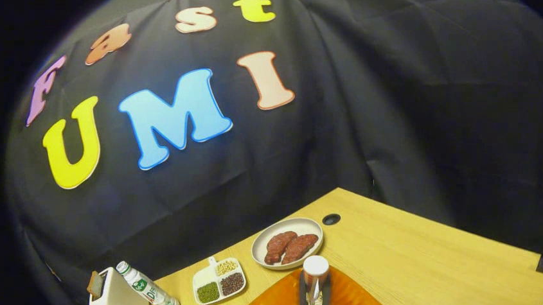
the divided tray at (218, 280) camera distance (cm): 42.0
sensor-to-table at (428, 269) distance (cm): 24.6
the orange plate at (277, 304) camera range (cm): 8.0
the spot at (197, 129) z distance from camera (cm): 72.2
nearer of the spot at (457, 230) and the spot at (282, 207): spot at (457, 230)
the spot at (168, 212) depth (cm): 64.2
